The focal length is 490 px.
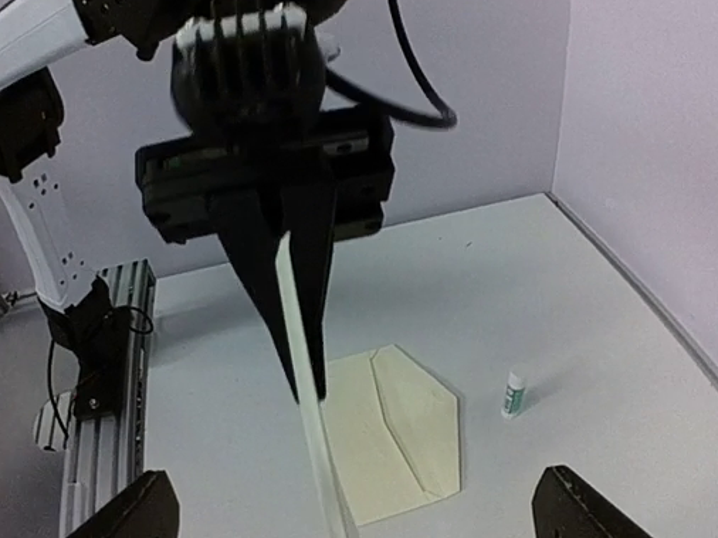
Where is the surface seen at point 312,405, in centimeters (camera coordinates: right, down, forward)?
(-1.6, 4.8, 16.8)

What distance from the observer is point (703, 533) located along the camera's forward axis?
37.2 cm

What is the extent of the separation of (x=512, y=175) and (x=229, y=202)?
76.7 centimetres

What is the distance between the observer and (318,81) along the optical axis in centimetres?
12.1

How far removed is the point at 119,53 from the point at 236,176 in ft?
1.780

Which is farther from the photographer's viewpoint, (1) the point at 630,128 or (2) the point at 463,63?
(2) the point at 463,63

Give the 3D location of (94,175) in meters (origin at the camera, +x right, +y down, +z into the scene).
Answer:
(-0.399, -0.139, 0.654)

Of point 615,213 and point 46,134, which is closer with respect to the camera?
point 46,134

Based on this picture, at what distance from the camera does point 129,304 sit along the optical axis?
70.4 cm

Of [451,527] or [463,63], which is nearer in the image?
[451,527]

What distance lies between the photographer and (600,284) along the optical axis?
66.7cm

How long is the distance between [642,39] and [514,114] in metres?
0.266

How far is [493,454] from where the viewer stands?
1.610ft

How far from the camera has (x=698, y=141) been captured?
49.7cm

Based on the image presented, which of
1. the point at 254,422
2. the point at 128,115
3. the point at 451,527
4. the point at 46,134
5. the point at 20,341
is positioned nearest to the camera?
the point at 46,134

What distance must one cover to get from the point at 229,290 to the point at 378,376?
28.4 centimetres

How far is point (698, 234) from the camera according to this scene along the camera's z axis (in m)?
0.537

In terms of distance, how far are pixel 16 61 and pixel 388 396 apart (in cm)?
50.5

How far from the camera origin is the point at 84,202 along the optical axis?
0.673 metres

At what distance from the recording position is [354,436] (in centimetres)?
52.8

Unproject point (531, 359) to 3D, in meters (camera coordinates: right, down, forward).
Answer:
(0.217, 0.115, 0.583)

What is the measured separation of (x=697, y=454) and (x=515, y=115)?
1.932 feet

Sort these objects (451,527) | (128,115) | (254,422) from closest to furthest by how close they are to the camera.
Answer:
(451,527) → (254,422) → (128,115)
